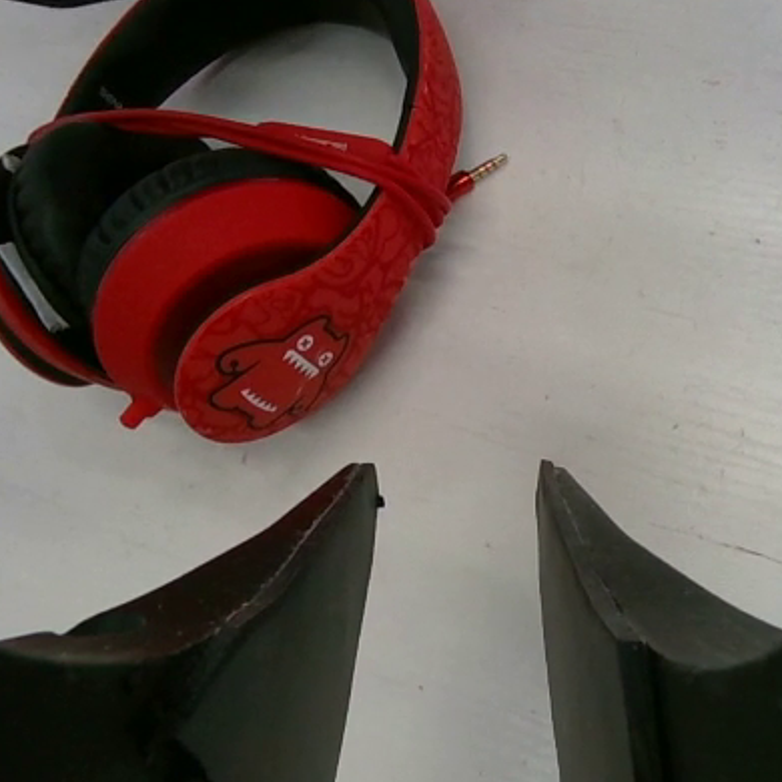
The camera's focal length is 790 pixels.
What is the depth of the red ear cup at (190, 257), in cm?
22.0
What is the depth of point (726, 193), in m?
0.24
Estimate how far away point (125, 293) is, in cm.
20.5
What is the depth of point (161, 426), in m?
0.29
